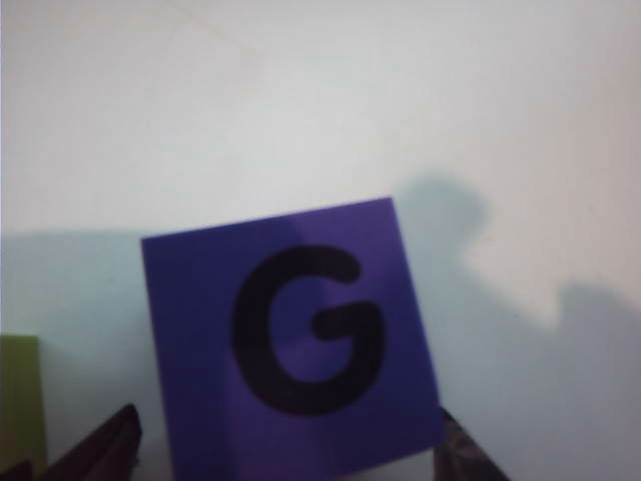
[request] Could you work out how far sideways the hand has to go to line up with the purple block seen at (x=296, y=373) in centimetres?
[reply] Right: 0.3 cm.
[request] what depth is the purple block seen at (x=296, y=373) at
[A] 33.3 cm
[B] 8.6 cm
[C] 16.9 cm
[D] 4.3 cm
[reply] [B]
